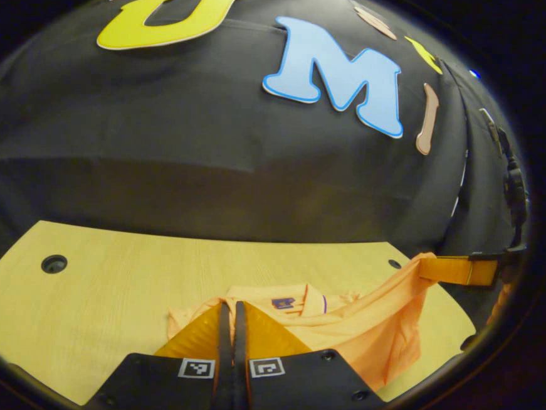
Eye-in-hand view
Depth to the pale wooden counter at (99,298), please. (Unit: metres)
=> 0.177 m.
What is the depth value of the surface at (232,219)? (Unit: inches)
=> 16.7 in.
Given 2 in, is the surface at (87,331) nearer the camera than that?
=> No.
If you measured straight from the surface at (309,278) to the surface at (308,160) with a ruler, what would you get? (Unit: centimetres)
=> 28.3 cm.
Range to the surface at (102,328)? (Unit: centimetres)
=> 13.6 cm.
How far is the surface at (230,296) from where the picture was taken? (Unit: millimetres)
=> 282 mm.
